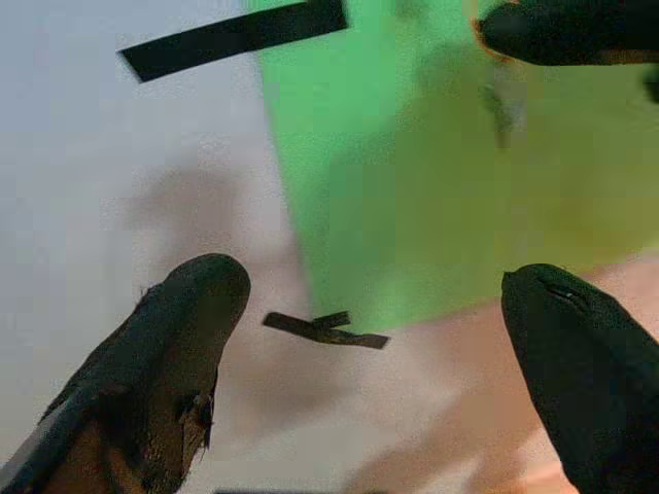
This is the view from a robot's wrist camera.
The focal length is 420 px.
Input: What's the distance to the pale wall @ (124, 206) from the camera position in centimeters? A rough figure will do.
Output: 25 cm
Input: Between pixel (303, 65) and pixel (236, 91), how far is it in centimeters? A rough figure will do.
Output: 4 cm
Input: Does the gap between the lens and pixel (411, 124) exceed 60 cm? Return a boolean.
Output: false
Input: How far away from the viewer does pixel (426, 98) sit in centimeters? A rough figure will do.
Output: 25 cm
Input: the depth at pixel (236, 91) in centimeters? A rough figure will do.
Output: 23 cm
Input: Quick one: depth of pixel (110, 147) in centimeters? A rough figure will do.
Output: 23 cm
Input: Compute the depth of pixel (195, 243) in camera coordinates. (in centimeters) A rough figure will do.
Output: 27 cm
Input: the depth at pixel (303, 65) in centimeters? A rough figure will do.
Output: 23 cm
